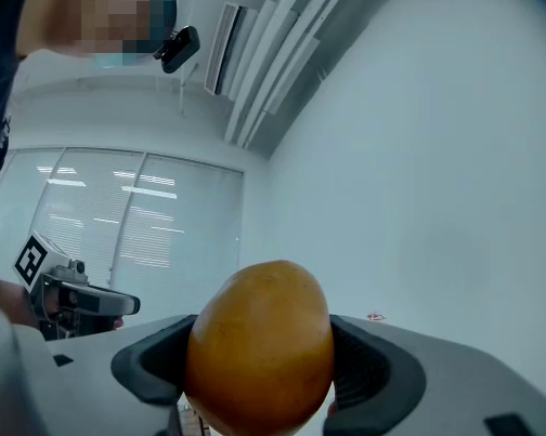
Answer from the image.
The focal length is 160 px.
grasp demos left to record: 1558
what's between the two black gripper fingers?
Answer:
a rounded orange fruit-like object
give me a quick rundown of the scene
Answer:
A gripper is holding up a rounded orange object in a plain white room, seen from a low angle. A person with a blurred face and a mask is at the upper left, with another handheld device carrying a square black-and-white marker below. Behind are windows with blinds, and pipes or ducts run along the ceiling.
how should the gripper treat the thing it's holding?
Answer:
grip gently, avoid squeezing or bruising it
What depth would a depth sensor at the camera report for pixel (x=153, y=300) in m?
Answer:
approximately 1.085 m
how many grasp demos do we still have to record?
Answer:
1558 demos
